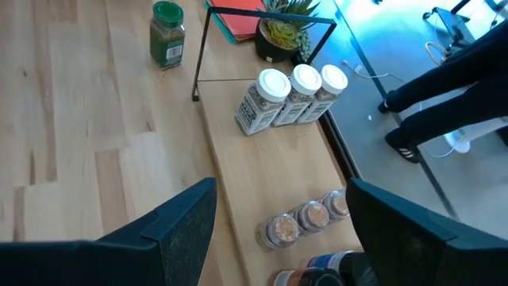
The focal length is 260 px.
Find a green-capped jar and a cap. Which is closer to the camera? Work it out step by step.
Green-capped jar: at (167, 23), depth ≈ 38.0 cm
Cap: at (272, 83), depth ≈ 32.9 cm
Comparison: 32.9 < 38.0
Closer: cap
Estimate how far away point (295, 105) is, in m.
0.378
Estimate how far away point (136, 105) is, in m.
0.413
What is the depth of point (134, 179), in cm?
36.4
